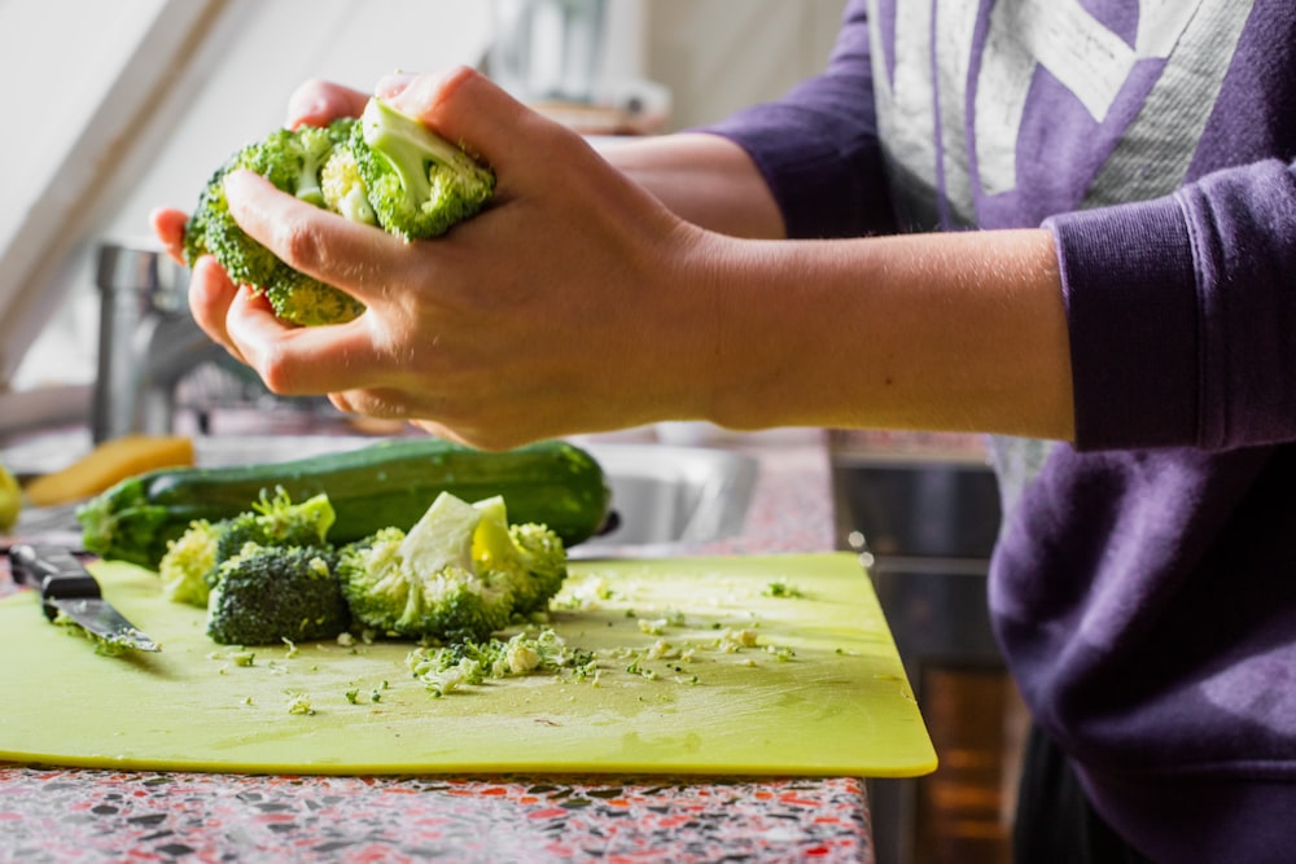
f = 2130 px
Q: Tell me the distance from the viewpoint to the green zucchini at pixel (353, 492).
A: Around 83.1 cm.
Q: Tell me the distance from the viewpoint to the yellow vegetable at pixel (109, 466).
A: Around 97.4 cm.
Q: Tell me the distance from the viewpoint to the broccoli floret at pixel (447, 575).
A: Around 69.6 cm.
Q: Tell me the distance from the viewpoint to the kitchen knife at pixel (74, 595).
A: Around 72.5 cm.
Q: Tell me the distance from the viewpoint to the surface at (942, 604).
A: Around 124.8 cm.
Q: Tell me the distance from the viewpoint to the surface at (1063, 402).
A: Around 61.3 cm.
